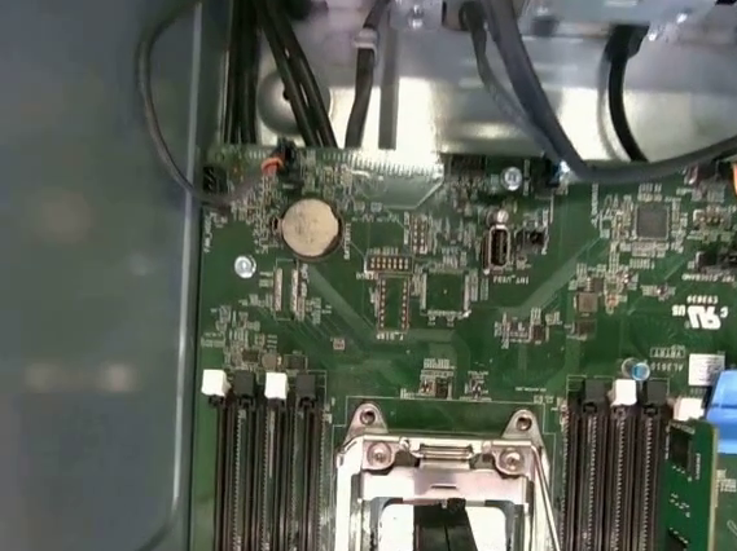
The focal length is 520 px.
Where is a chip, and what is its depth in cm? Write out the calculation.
Pixel: (652, 219)
Edges: (651, 206), (651, 238)
Size in pixels = 238 − 206 = 32 px
True size ≈ 1.2 cm
Depth = focal length × true size ÷ size in pixels = 520 × 1.2 ÷ 32 = 19.5 cm
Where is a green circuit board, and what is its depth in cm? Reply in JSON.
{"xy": [461, 294], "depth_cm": 18.5}
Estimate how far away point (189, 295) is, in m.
0.181
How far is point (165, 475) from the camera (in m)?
0.170
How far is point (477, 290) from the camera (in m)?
0.185
